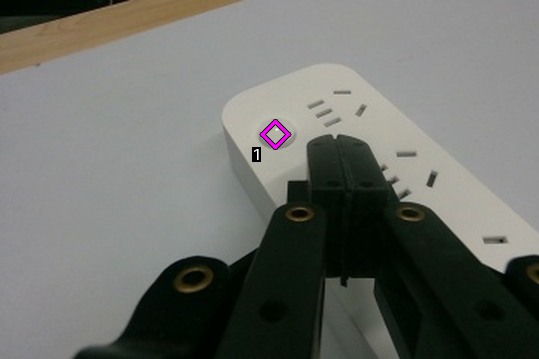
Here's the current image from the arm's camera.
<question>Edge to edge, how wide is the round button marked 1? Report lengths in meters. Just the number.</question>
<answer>0.014</answer>
